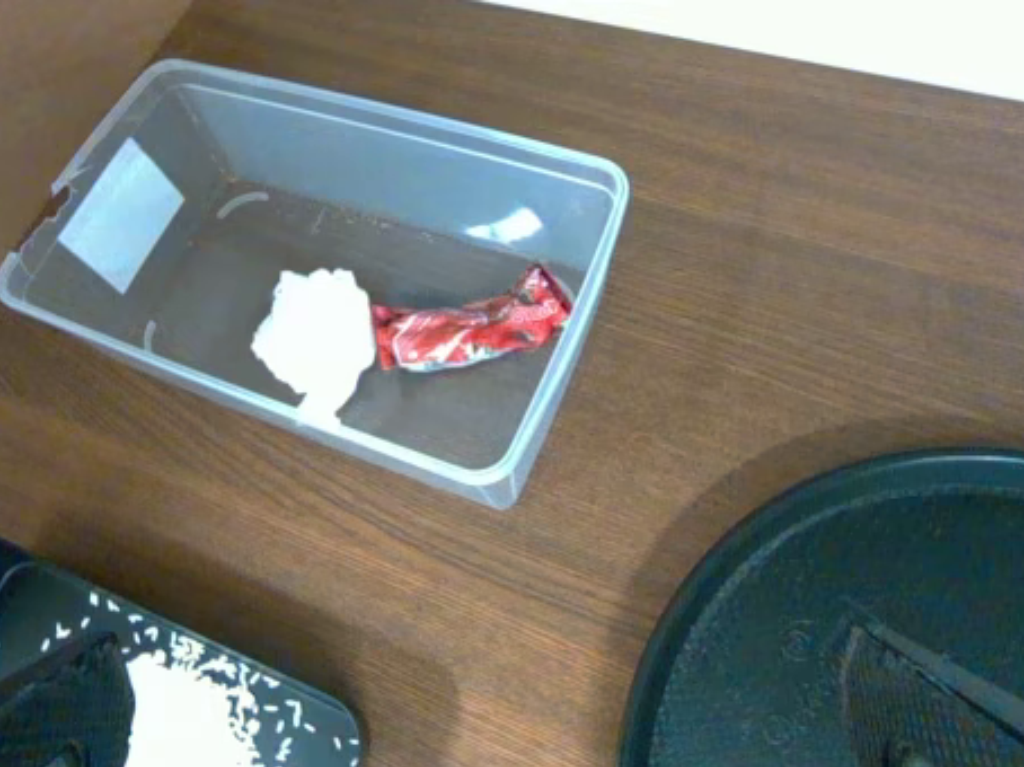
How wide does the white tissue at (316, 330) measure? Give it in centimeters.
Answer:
The real width of the white tissue at (316, 330) is roughly 7.2 centimeters.
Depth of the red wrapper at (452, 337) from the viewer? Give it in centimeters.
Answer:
Measured from the camera, the red wrapper at (452, 337) is 43.1 centimeters away.
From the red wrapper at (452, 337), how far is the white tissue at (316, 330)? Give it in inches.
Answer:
The straight-line distance between the red wrapper at (452, 337) and the white tissue at (316, 330) is 3.3 inches.
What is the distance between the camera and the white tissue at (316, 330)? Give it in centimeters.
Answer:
The camera sees the white tissue at (316, 330) at a depth of 44.4 centimeters.
